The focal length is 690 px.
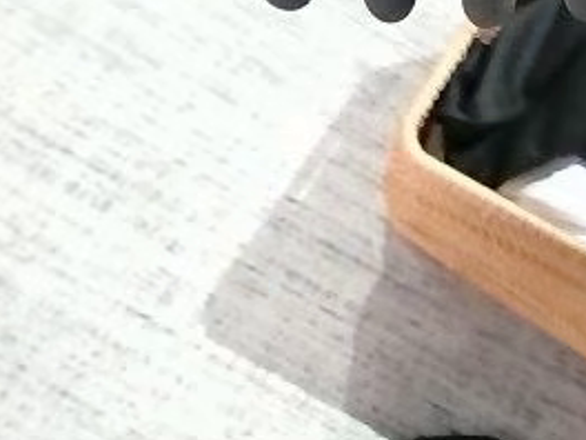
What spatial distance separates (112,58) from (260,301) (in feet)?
0.822

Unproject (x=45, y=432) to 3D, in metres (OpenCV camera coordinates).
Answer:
(-0.173, 0.151, 0.566)

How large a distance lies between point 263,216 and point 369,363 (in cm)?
15.1

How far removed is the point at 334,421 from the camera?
0.569 m

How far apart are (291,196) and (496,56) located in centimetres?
24.6

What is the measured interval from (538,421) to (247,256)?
278 mm

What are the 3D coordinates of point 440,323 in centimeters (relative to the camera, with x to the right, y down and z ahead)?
(12.5, 8.8, 58.9)

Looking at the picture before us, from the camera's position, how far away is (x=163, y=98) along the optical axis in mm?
632

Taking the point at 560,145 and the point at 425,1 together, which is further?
the point at 425,1

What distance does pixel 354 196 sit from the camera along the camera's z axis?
24.17 inches

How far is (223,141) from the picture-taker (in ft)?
2.047

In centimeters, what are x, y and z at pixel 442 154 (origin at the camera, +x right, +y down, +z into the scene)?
(9.6, -4.2, 43.8)

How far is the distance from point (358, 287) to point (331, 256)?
3.5 cm

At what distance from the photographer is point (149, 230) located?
0.604 metres

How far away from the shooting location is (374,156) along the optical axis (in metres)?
0.623

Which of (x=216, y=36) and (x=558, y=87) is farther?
(x=216, y=36)

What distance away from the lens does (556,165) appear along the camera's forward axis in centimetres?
42.7

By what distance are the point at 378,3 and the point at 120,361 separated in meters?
0.455

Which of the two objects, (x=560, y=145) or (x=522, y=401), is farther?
(x=522, y=401)

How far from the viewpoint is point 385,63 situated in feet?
2.112

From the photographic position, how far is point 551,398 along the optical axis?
0.574 metres
